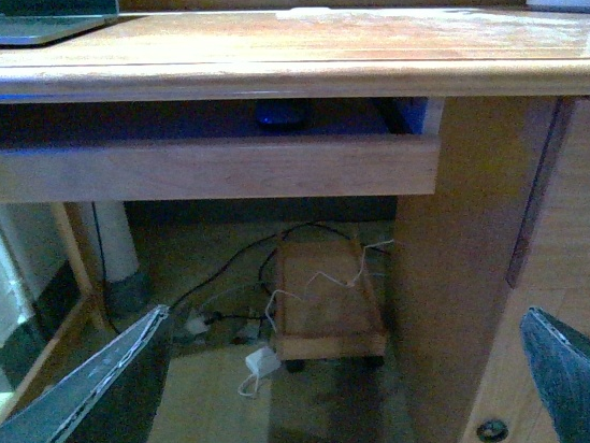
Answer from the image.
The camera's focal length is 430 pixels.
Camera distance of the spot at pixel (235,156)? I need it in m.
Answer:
About 0.342 m from the camera.
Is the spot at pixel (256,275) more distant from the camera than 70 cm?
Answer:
yes
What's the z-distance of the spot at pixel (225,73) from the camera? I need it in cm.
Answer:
Maybe 31.3 cm.
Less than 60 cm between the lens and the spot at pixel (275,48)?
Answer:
yes
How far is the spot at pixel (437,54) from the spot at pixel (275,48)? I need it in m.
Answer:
Straight line: 0.136 m.
